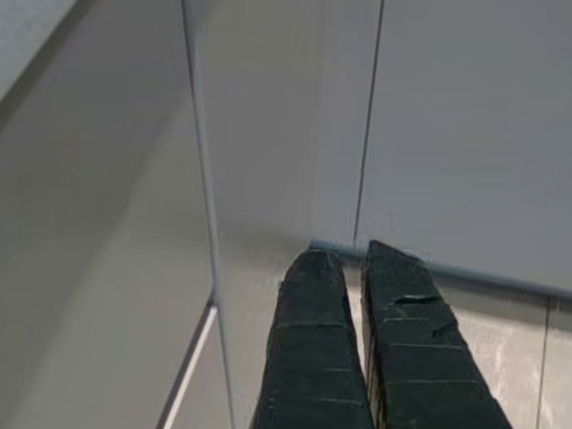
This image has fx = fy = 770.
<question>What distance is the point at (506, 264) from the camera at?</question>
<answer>42.7 inches</answer>
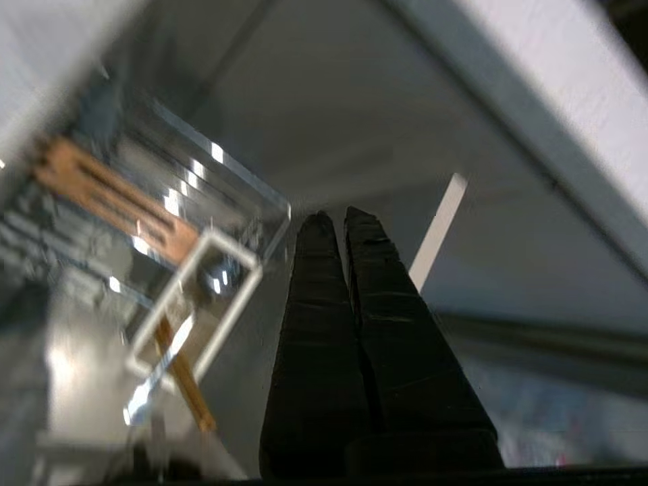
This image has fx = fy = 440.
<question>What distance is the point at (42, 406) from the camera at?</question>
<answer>34.6 inches</answer>
